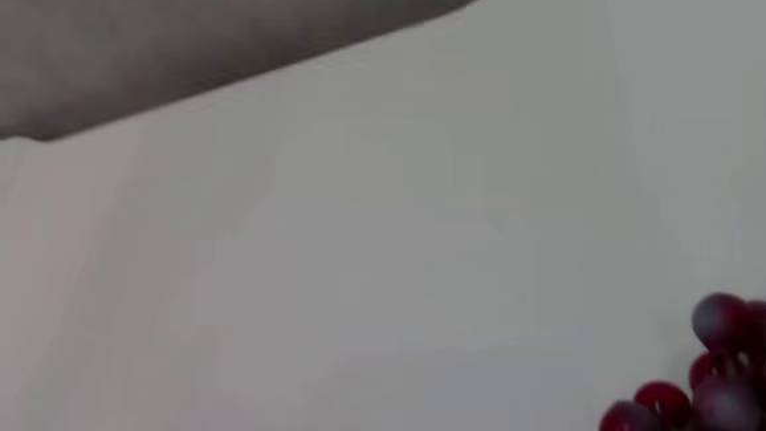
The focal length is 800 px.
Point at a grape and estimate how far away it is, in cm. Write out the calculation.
Position in the image: (631, 429)
Edge pixels: (599, 426), (660, 426)
Span in the image = 660 - 599 = 61 px
Actual span ≈ 1.8 cm
Distance from the camera = focal length · actual span / span in the image = 800 · 1.8 / 61 = 23.6 cm
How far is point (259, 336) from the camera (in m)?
0.386
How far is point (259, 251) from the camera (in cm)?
43.2
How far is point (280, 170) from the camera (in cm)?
47.9
